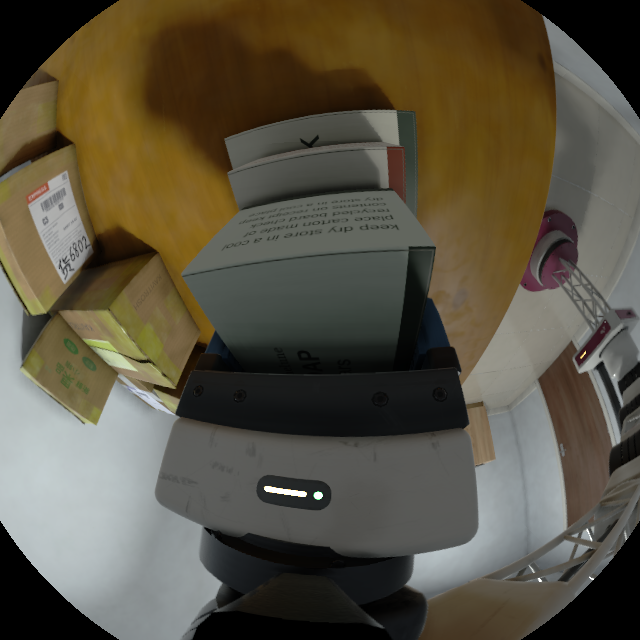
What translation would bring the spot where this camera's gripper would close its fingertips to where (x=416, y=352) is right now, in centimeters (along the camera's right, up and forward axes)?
(3.1, -2.3, -5.1)

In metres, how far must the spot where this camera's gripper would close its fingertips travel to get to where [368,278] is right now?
0.073

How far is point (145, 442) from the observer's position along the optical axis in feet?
1.437

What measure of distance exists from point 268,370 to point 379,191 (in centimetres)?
9.3

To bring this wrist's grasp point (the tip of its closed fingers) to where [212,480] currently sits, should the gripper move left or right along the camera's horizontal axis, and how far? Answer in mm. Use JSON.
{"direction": "left", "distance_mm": 35}

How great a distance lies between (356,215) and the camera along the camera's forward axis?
0.068 metres

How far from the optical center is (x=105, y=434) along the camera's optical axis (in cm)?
31.8

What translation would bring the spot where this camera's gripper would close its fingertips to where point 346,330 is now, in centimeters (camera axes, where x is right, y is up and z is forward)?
(0.3, -1.4, -5.7)

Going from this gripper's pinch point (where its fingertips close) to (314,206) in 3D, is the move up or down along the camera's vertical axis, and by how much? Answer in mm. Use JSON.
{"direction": "up", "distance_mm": 33}

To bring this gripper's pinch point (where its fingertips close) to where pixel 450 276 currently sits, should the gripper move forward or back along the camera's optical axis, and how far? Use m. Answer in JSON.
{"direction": "forward", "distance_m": 0.122}

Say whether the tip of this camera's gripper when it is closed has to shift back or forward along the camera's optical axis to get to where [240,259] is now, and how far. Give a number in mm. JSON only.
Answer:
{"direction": "back", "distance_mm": 72}

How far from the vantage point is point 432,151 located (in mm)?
153

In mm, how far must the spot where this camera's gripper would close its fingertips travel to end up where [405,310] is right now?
69

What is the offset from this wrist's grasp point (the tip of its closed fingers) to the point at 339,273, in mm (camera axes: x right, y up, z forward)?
(-1, 1, -73)

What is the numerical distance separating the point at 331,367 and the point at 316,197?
0.073 m

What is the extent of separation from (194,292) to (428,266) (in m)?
0.071

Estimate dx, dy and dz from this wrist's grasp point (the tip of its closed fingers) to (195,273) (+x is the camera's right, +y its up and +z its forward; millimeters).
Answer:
(-43, 3, -70)

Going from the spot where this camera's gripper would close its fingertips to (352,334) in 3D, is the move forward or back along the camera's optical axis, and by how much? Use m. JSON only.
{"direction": "back", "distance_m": 0.056}

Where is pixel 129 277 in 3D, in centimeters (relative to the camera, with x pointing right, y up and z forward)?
(-24.2, 5.4, 21.5)

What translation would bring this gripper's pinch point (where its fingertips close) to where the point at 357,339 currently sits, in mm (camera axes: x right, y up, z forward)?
(7, -17, -54)
